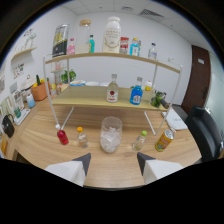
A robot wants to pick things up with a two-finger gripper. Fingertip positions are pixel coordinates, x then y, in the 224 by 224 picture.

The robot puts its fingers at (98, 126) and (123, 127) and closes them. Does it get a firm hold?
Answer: Yes

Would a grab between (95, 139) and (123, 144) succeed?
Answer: No

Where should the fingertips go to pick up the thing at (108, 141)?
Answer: [[98, 128], [124, 131]]

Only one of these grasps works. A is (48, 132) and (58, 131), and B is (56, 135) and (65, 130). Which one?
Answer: B

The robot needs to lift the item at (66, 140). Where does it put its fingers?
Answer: [[54, 133], [65, 132]]

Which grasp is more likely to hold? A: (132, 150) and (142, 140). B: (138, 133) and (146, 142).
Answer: B

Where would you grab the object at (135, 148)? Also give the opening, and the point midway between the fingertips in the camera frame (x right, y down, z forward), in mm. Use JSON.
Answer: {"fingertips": [[136, 135], [146, 141]], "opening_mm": 44, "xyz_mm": [104, 92, 287]}

